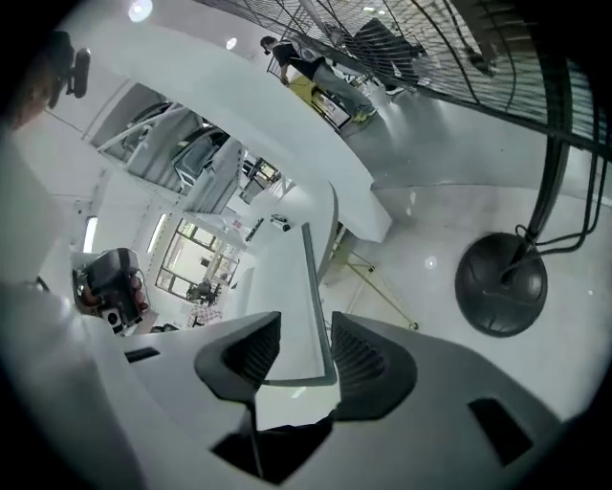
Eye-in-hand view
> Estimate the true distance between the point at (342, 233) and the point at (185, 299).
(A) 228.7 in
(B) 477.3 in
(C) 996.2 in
A
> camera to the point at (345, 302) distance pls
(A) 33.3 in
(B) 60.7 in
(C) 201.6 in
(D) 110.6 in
A
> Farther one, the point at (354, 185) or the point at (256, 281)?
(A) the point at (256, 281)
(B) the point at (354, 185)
B
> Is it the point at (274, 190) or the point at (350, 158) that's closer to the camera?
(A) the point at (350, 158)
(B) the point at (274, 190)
A
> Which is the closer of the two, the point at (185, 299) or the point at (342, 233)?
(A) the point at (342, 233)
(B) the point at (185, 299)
A
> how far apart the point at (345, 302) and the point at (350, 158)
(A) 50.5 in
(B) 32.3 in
B
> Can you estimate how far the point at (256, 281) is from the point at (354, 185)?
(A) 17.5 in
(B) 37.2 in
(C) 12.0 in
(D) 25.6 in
D
